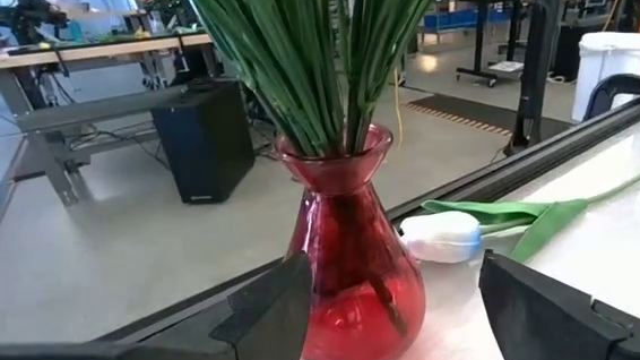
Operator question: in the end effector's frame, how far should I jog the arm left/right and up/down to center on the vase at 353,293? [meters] 0.015 meters left, then 0.026 meters down
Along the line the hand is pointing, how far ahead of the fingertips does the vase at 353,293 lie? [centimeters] 2.6 centimeters
